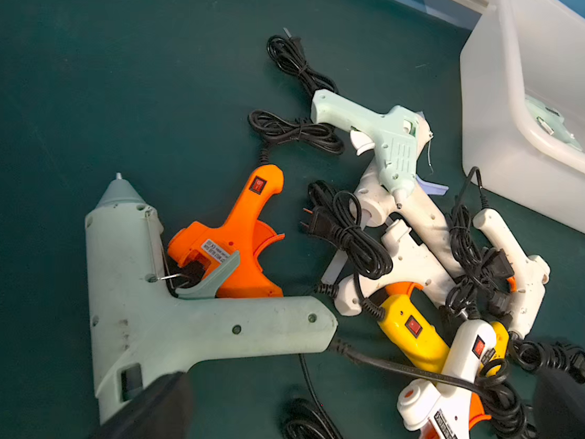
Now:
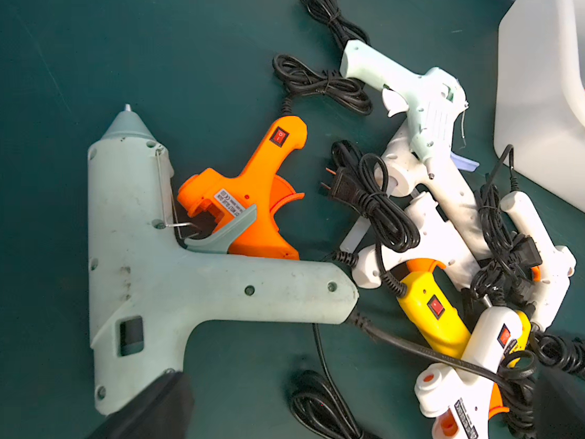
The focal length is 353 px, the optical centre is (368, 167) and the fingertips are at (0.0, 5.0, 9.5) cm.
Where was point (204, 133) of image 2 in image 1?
[189, 188]
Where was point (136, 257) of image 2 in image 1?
[132, 310]
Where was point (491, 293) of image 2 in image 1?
[466, 307]
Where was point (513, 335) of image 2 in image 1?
[489, 345]
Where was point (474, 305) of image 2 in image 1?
[451, 321]
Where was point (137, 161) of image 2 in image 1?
[129, 224]
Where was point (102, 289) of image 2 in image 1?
[103, 342]
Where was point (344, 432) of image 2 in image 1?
out of view
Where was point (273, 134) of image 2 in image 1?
[252, 183]
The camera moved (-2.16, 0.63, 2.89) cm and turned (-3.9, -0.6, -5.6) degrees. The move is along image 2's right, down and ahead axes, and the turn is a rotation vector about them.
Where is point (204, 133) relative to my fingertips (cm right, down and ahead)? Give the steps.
In image 1: (189, 188)
Lens distortion: small, but non-square pixels can throw off triangulation
Estimated depth ≈ 25.9 cm
Right of the camera = (x - centre x) * depth / focal length = (204 - 368) * 25.9 / 353 = -12.0 cm
Down from the camera = (y - centre y) * depth / focal length = (133 - 167) * 25.9 / 353 = -2.5 cm
Offset = (right, down, depth) - fingertips = (-12.0, -2.5, 25.9) - (0.0, 5.0, 9.5) = (-12.0, -7.5, 16.4) cm
Between the fingers? no
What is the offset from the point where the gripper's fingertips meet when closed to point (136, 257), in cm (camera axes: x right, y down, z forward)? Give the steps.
In image 1: (132, 310)
Lens distortion: small
With the camera's turn undone = (132, 310) rotated by (3.9, 0.6, 5.6) degrees = (131, 259)
Parallax in x = 131 - 136 = -5 px, too small to triangulate
Estimated depth ≈ 18.2 cm
Right of the camera ≈ -12.0 cm
Down from the camera ≈ 4.3 cm
Offset = (right, down, depth) - fingertips = (-12.0, 4.3, 18.2) - (0.0, 5.0, 9.5) = (-12.0, -0.7, 8.7) cm
Between the fingers? no
